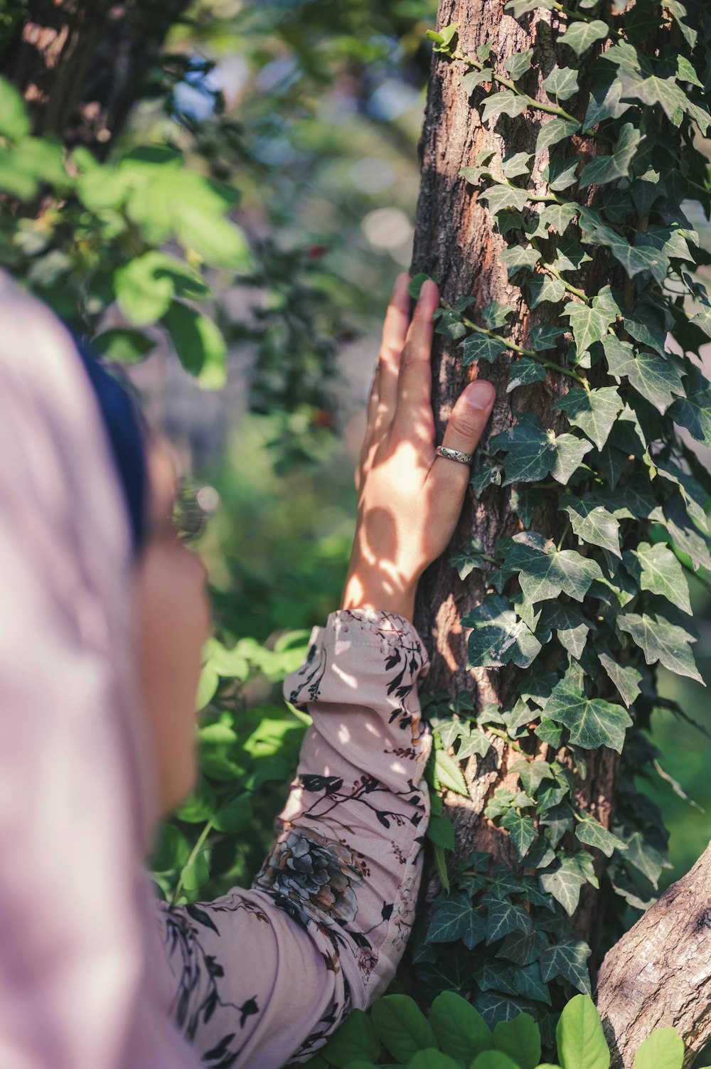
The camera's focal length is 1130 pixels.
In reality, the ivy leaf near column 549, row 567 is 4.5 centimetres wide.
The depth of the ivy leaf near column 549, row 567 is 58.2 centimetres.
